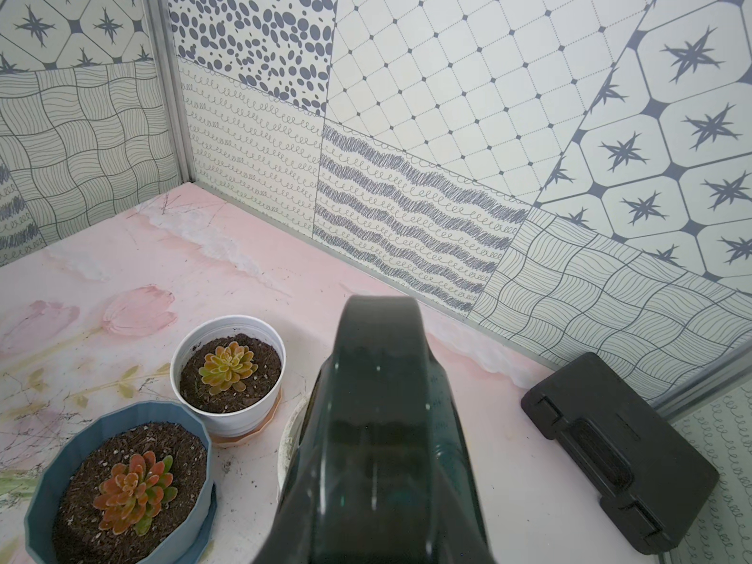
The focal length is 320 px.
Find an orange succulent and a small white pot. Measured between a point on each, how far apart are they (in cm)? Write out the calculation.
Orange succulent: at (132, 497), depth ≈ 29.3 cm
Small white pot: at (224, 423), depth ≈ 36.2 cm
Offset in the image plane ≈ 6.4 cm
Depth offset = 36.2 − 29.3 = 6.9 cm
Distance = √(offset in the image plane² + depth offset²) = √(6.4² + 6.9²) = 9.4 cm
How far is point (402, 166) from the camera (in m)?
0.606
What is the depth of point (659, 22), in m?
0.379
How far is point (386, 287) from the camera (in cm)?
72.0
